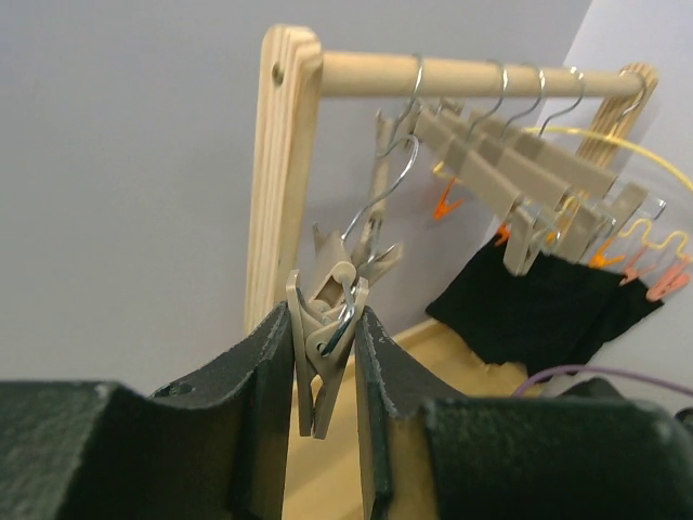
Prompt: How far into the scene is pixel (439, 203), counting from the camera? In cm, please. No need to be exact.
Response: Maybe 70 centimetres.

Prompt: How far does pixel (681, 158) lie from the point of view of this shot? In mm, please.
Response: Approximately 580 millimetres.

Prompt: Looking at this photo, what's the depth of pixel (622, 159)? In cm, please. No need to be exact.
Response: Approximately 63 centimetres.

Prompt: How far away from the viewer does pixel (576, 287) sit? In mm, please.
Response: It's 656 millimetres away.

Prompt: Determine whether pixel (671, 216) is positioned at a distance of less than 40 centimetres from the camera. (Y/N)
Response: N.

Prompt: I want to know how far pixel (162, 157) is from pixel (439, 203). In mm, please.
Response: Just about 448 millimetres.

